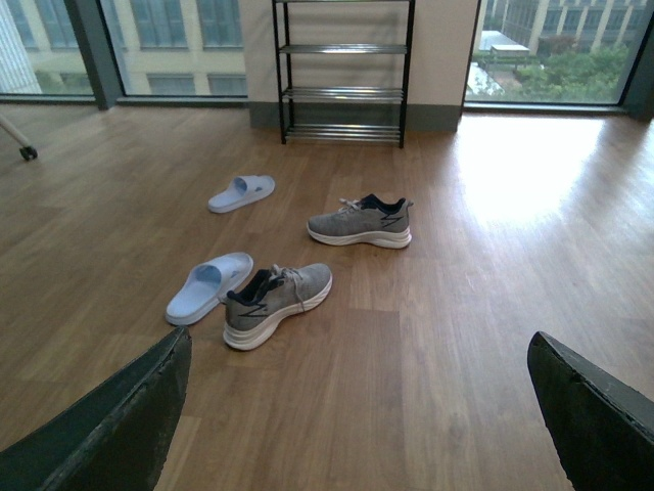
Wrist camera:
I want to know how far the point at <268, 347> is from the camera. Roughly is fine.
~78cm
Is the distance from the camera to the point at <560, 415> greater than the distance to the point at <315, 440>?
No
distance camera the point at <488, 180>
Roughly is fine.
~145cm
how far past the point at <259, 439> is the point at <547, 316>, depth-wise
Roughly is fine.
~22cm
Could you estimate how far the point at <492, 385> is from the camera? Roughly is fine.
~70cm
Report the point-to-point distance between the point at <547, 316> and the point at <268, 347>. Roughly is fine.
~58cm
